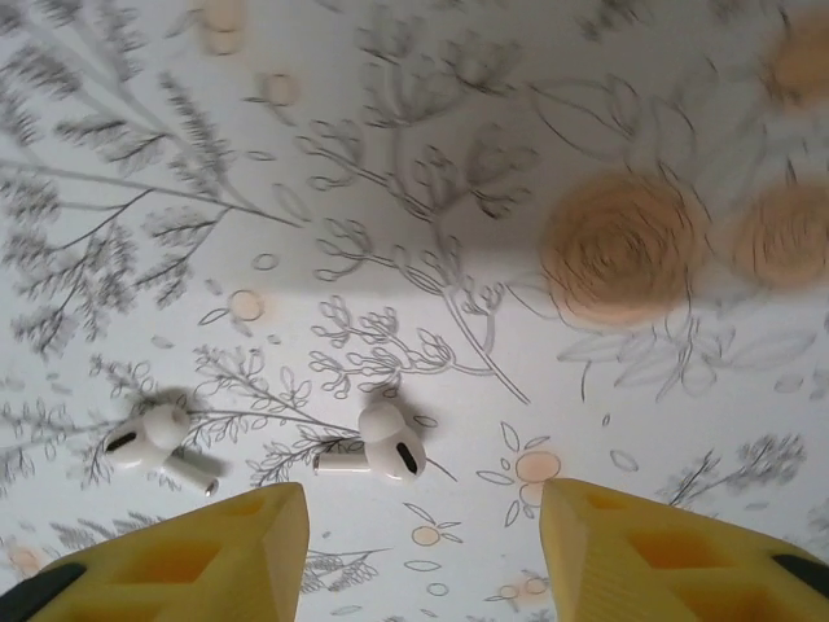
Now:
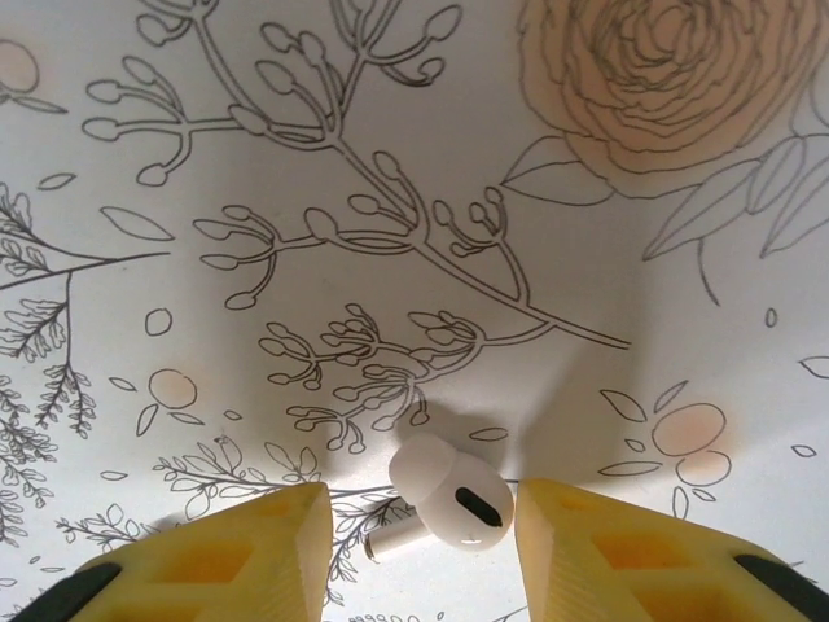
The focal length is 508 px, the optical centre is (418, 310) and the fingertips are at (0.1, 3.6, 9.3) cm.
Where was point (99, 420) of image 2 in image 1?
[179, 302]
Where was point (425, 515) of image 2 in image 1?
[369, 451]
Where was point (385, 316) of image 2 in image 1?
[405, 324]
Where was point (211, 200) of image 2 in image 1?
[346, 213]
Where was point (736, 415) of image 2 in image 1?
[566, 469]
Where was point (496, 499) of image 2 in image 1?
[418, 457]
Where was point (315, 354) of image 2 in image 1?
[350, 326]
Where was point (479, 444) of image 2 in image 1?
[417, 424]
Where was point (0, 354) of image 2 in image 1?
[145, 230]
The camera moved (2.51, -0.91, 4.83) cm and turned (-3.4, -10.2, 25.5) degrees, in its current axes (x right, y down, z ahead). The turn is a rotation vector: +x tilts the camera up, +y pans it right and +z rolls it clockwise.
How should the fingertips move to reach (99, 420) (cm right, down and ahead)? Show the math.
Same point in image 1: (179, 302)
Lens distortion: small
Corrected for the turn = (179, 302) rotated by (3.4, 10.2, -25.5) degrees = (292, 352)
Shift in x = 292 - 99 = 193 px
Pixels from centre = 292 - 418 = -126 px
Depth = (focal length · move right - pixels from centre · move ahead) / shift = (508 · 2.51 - (-126) · 4.83) / 193 = (1275.08 - (-608.58)) / 193 = 1883.66 / 193 = 9.8 cm
Right of the camera = (x - centre x) · depth / focal length = (99 - 418) · 9.8 / 508 = -6.2 cm
Down from the camera = (y - centre y) · depth / focal length = (420 - 310) · 9.8 / 508 = 2.1 cm
Offset = (right, down, depth) - fingertips = (-6.2, 2.1, 9.8) - (0.1, 3.6, 9.3) = (-6.3, -1.5, 0.5) cm
Would the fingertips close on that exact spot? no
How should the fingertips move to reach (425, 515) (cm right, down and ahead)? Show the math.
Same point in image 1: (369, 451)
Lens distortion: small
Corrected for the turn = (369, 451) rotated by (3.4, 10.2, -25.5) degrees = (515, 409)
Shift in y = 409 - 515 = -106 px
Pixels from centre = 409 - 310 = 99 px
Depth = (focal length · move down - pixels from centre · move ahead) / shift = (508 · (-0.91) - 99 · 4.83) / (-106) = (-462.28 - 478.17) / (-106) = -940.45 / (-106) = 8.9 cm
Right of the camera = (x - centre x) · depth / focal length = (425 - 418) · 8.9 / 508 = 0.1 cm
Down from the camera = (y - centre y) · depth / focal length = (515 - 310) · 8.9 / 508 = 3.6 cm
Offset = (right, down, depth) - fingertips = (0.1, 3.6, 8.9) - (0.1, 3.6, 9.3) = (0.0, 0.0, -0.4) cm
Would the fingertips close on that exact spot? yes
